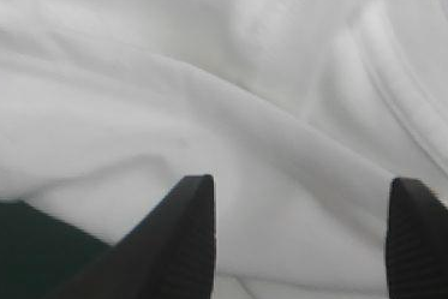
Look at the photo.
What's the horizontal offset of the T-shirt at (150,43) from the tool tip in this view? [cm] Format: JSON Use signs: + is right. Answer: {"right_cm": -5.2}
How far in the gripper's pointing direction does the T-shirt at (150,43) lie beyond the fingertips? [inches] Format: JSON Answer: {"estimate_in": 3.6}
